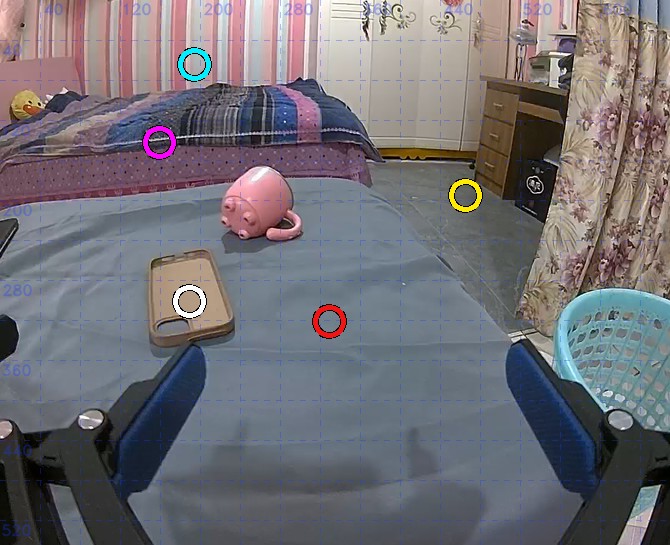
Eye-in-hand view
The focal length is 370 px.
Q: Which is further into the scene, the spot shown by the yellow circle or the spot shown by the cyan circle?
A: The spot shown by the cyan circle.
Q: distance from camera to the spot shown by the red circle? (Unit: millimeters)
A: 315 mm or so.
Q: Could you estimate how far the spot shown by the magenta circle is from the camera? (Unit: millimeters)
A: 1163 mm.
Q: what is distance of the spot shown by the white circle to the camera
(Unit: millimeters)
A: The depth is 329 mm.
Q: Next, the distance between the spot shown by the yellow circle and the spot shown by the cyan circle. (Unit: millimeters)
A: Around 2480 mm.
